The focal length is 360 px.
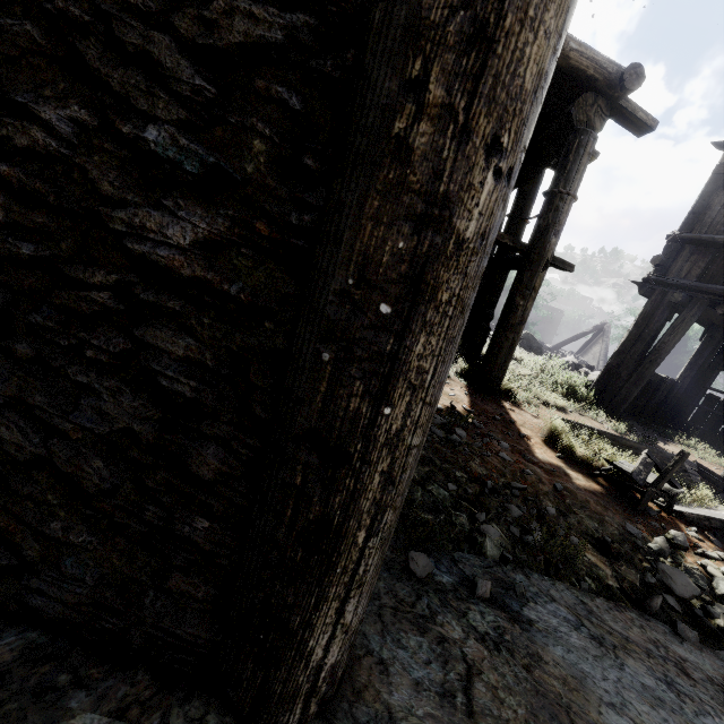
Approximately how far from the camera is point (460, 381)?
6.41 m

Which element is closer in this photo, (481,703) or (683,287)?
(481,703)

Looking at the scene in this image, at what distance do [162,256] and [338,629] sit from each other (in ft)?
4.47

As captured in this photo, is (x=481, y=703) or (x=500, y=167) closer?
(x=500, y=167)

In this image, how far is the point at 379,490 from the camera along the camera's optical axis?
44.1 inches

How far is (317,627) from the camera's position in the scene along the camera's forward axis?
118 cm

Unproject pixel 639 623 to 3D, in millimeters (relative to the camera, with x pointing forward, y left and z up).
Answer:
(2561, -1964, -1852)

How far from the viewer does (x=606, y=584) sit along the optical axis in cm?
280

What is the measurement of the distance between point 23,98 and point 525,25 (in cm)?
142

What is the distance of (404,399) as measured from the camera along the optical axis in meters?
1.05

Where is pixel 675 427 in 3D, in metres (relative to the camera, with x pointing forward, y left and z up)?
(9.06, -7.86, -1.63)

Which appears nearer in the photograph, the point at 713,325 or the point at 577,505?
the point at 577,505

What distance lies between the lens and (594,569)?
287cm

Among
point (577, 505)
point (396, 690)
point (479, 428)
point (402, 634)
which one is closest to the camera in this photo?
point (396, 690)

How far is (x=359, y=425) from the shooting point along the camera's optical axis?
104cm

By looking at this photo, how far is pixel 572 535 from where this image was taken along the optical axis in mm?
3127

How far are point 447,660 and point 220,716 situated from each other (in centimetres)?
106

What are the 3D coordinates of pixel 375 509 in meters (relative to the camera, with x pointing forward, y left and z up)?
(1.14, -0.04, -0.46)

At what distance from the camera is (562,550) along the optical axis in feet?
9.57

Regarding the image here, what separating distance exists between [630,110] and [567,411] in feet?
16.8

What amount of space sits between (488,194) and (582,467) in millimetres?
4511

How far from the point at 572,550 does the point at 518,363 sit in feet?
28.5

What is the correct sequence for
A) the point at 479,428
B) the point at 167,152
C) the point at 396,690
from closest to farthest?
the point at 167,152 < the point at 396,690 < the point at 479,428
